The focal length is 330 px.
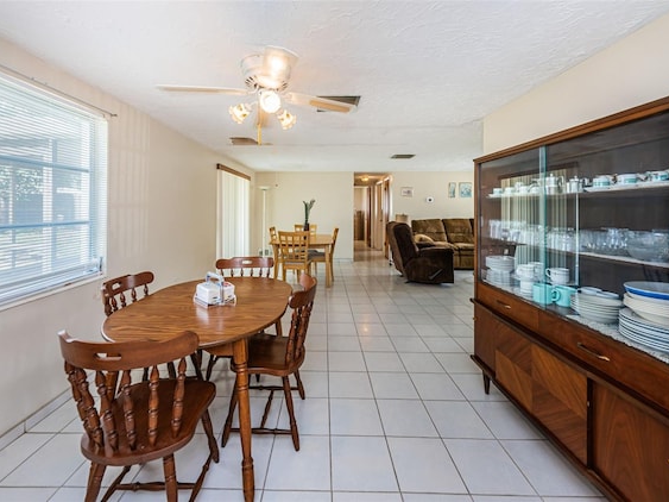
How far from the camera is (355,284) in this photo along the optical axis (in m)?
5.72

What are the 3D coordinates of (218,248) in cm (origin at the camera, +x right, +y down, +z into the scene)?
(-191, -5, 538)

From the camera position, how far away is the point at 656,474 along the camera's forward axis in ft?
3.80

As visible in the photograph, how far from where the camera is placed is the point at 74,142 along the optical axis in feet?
7.14

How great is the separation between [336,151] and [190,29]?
11.6 ft

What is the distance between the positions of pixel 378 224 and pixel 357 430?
8.85m

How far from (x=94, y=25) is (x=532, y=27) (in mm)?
2130

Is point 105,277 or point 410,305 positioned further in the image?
point 410,305

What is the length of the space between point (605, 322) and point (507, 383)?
685 mm

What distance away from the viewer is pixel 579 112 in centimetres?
198

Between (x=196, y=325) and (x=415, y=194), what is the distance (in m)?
7.26

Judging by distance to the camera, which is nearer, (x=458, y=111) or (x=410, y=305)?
(x=458, y=111)

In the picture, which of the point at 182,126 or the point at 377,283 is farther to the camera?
the point at 377,283

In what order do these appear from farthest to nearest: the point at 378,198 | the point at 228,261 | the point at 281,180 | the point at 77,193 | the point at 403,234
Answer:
the point at 378,198 > the point at 281,180 > the point at 403,234 > the point at 228,261 > the point at 77,193

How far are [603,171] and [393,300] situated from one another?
3291 millimetres

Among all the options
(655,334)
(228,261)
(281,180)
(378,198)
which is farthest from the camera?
(378,198)

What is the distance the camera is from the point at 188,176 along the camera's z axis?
4098 mm

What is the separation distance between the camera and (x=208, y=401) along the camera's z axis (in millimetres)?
1370

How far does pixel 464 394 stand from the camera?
229cm

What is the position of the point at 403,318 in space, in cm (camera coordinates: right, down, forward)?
(80, 78, 393)

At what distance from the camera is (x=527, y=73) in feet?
7.19

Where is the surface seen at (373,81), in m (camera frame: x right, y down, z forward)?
(0.27, -1.17, 2.32)

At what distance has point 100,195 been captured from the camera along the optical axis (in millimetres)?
2462
